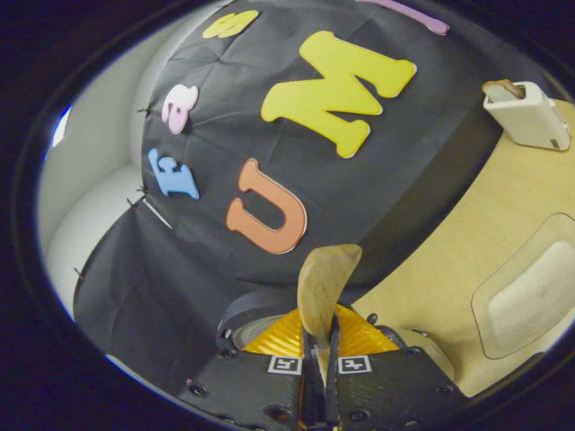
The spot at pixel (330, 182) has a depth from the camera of 54.7 cm.
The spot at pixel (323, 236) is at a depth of 64.9 cm.
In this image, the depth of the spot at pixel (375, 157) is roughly 45.9 cm.
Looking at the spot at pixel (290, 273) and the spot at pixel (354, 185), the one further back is the spot at pixel (290, 273).
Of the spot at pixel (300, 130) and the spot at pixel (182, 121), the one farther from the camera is the spot at pixel (182, 121).
